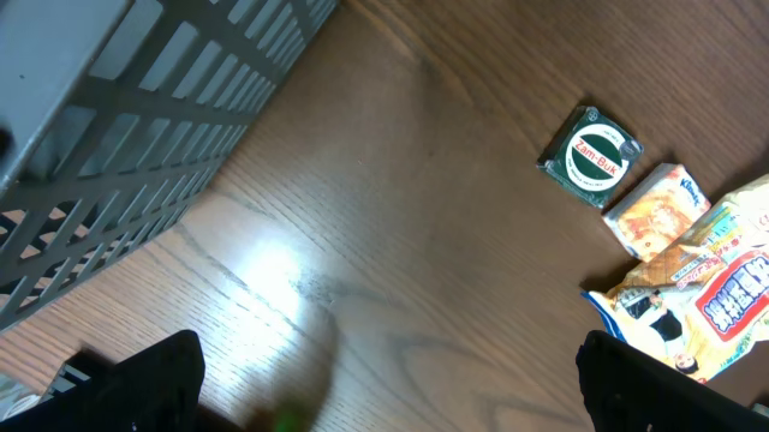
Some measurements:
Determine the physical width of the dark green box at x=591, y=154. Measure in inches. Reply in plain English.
The real width of the dark green box at x=591, y=154 is roughly 2.6 in.
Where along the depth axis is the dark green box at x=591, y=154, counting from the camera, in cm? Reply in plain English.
From where the picture was taken, the dark green box at x=591, y=154 is about 32.7 cm away.
